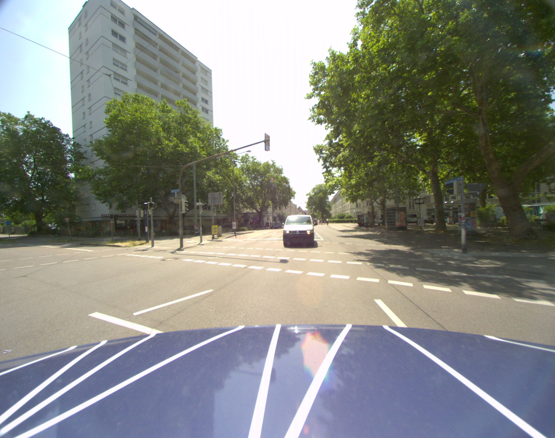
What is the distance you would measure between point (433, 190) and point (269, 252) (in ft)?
58.8

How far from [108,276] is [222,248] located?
7.05 m

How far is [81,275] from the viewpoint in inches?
288

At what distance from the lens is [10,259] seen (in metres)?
11.8

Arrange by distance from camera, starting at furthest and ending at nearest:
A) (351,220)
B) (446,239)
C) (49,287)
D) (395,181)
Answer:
(351,220) → (395,181) → (446,239) → (49,287)

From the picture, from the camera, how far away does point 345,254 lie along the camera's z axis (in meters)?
9.86

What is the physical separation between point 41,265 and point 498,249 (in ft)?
71.4

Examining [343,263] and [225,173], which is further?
[225,173]

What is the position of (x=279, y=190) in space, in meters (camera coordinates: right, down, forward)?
(0.52, -6.83, 50.59)

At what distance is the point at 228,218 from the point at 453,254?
214 feet

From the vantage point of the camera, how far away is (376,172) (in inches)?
1064

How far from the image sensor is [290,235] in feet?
40.8

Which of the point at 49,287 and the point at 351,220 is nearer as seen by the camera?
the point at 49,287

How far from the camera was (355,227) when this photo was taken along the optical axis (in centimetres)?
3703

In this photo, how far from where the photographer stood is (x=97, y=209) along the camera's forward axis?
41588 millimetres

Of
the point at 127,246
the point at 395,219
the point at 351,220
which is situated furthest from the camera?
the point at 351,220

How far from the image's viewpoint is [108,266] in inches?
351

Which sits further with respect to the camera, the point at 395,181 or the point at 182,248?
the point at 395,181

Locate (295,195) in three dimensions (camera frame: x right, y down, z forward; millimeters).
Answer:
(4566, -5937, 52571)

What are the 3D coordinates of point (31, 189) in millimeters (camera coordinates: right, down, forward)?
(-42610, -5168, 36436)

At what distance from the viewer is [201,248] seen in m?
14.2

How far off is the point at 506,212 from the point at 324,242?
33.9 feet

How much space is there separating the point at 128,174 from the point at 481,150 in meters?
34.3
